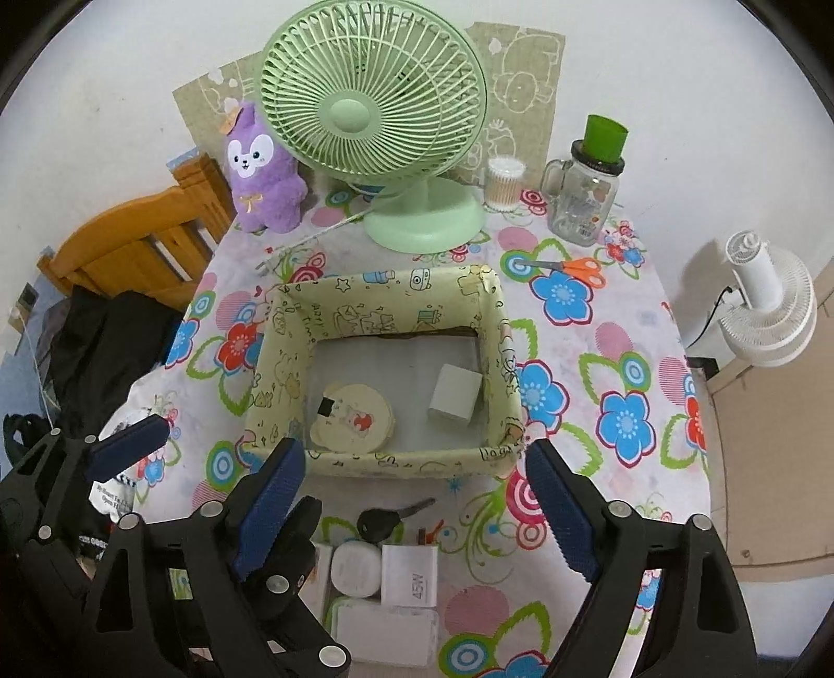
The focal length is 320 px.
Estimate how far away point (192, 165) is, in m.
0.37
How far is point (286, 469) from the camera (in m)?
0.10
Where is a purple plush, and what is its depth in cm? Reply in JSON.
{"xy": [267, 186], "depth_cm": 39.1}
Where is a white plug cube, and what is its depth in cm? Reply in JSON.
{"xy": [456, 391], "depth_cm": 28.5}
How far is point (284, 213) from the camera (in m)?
0.43
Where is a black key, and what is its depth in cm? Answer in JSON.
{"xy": [378, 523], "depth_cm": 26.2}
